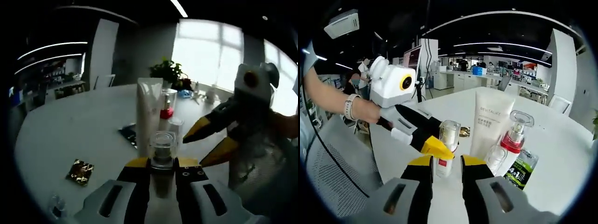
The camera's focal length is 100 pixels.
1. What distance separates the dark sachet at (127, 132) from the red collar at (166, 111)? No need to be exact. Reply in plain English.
Straight-line distance, the dark sachet at (127, 132) to the red collar at (166, 111): 0.19m.
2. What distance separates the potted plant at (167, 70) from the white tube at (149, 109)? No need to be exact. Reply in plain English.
Straight-line distance, the potted plant at (167, 70) to the white tube at (149, 109): 0.90m.
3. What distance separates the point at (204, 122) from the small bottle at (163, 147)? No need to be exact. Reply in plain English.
Straight-line distance, the point at (204, 122) to the small bottle at (163, 147): 0.08m.
